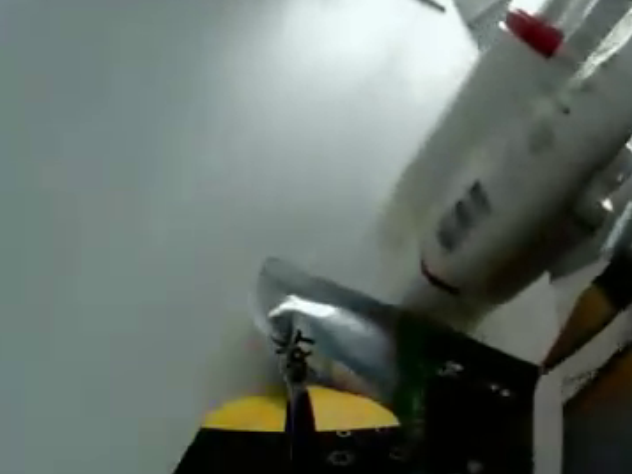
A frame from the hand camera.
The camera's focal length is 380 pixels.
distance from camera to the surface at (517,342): 18.4 centimeters
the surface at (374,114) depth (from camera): 27.4 centimeters
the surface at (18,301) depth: 10.4 centimeters
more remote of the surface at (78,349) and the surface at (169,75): The surface at (169,75)
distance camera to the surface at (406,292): 15.9 centimeters
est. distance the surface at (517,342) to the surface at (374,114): 18.9 centimeters
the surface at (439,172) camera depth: 16.3 centimeters
